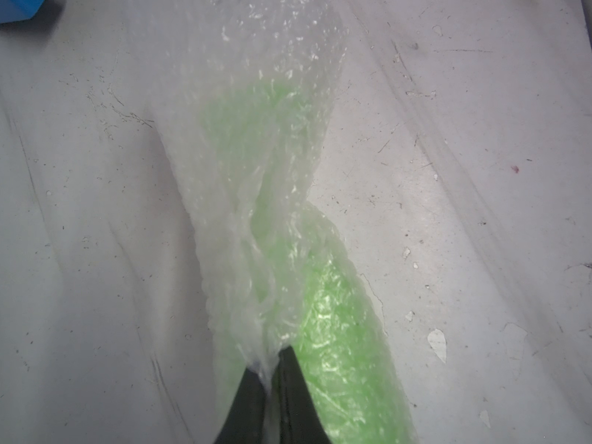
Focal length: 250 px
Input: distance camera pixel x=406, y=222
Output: 0.185 m.
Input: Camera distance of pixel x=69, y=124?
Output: 0.202 m.
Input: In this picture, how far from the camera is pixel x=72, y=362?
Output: 0.171 m.
